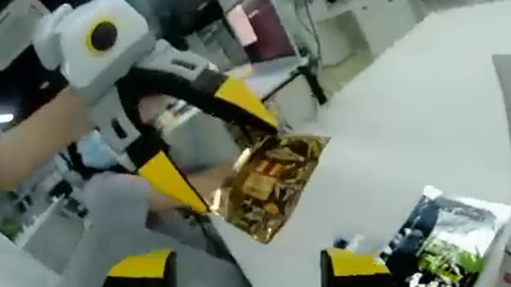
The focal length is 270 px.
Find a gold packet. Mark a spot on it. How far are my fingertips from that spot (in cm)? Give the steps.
Where the fingertips would meet: at (270, 245), depth ≈ 12.8 cm
Gold packet: at (259, 198), depth ≈ 13.5 cm
Forward = object depth - fingertip depth = 13.5 - 12.8 = 0.7 cm
Right of the fingertips ≈ -0.6 cm
Down from the fingertips ≈ -2.4 cm
Straight-line distance = √(forward² + right² + down²) = √(0.7² + (-0.6)² + (-2.4)²) = 2.6 cm
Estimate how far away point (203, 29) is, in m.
4.987
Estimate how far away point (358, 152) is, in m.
0.434
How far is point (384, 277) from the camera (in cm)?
7.5
